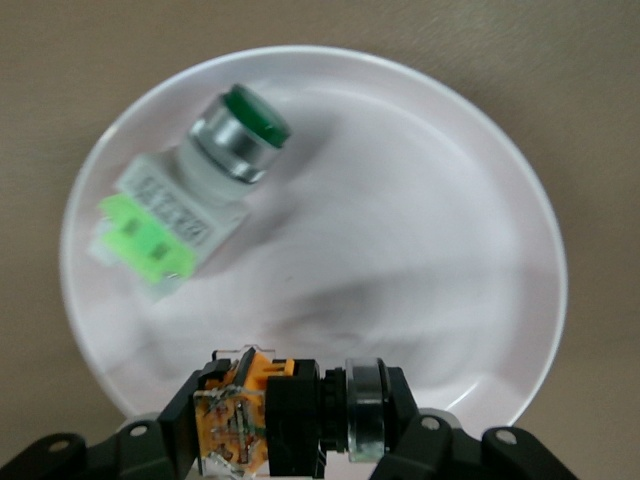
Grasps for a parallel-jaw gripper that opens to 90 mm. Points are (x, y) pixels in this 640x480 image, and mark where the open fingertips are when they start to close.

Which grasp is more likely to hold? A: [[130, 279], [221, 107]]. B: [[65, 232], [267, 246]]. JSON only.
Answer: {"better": "B", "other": "too_narrow"}

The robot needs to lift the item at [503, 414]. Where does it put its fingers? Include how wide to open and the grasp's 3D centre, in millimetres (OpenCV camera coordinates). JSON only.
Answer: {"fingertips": [[135, 83], [245, 265]], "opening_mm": 75, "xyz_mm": [-47, -23, 142]}

